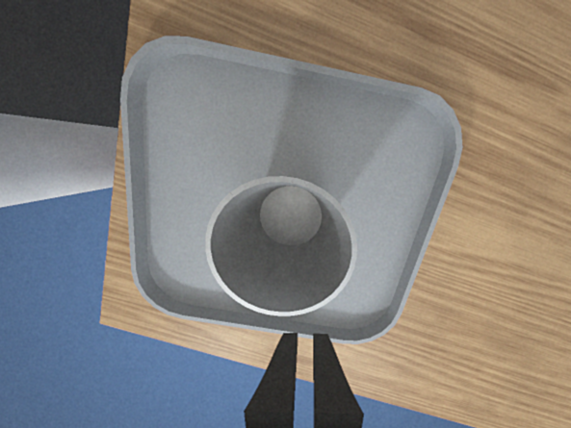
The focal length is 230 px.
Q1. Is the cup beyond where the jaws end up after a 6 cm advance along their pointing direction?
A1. yes

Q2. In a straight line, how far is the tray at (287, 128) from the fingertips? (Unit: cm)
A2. 15.9

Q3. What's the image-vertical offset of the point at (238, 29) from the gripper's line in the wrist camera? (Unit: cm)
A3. 16.9 up

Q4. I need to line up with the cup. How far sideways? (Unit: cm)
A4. 2.4 to the left

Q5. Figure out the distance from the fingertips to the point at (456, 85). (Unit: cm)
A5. 21.8

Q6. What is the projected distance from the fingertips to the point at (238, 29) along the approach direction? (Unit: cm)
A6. 12.6

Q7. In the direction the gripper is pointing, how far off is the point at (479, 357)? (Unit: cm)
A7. 12.2

